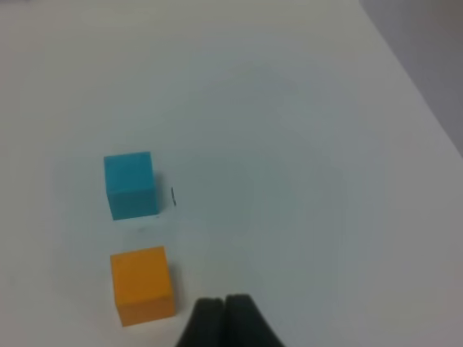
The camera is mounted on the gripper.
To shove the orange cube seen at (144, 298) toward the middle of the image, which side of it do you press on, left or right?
left

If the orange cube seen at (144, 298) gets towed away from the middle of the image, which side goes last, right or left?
right

